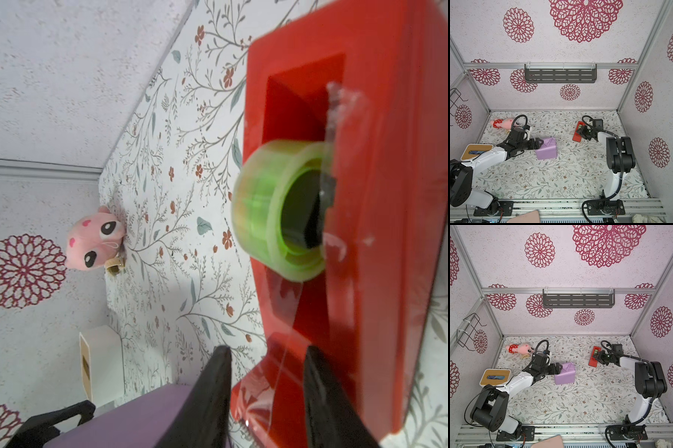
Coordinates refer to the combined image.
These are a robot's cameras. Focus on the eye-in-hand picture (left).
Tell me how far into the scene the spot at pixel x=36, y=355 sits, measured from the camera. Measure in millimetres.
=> 720 millimetres
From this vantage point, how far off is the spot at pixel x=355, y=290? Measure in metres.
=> 0.064 metres
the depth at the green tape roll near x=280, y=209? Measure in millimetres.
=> 67 millimetres
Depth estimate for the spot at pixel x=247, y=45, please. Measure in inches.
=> 7.7 inches
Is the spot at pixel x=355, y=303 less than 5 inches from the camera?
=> yes
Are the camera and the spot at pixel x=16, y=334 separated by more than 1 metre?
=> no
